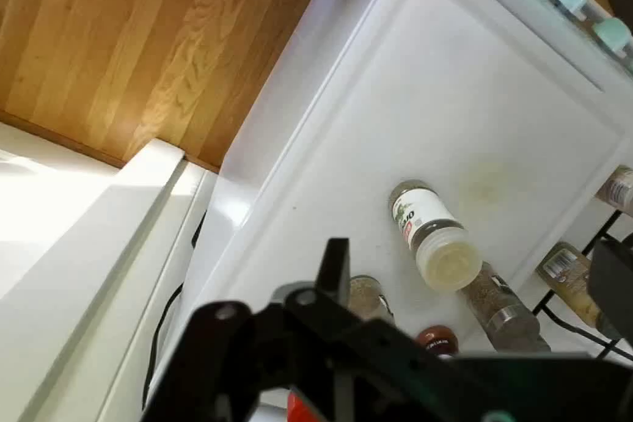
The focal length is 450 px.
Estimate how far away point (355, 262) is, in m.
0.43
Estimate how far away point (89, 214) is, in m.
0.79
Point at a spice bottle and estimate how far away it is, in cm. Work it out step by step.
Location: (444, 251)
Edges: (408, 247), (457, 221)
Apparent size = √((457 - 408)² + (247 - 221)²) = 55 px
True size ≈ 4.1 cm
Depth = focal length × true size / apparent size = 450 × 4.1 / 55 = 33.5 cm
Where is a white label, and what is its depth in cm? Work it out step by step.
Location: (417, 208)
Edges: (398, 225), (440, 200)
Apparent size = √((440 - 398)² + (225 - 200)²) = 49 px
True size ≈ 3.9 cm
Depth = focal length × true size / apparent size = 450 × 3.9 / 49 = 35.8 cm
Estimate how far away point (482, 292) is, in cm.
41.7
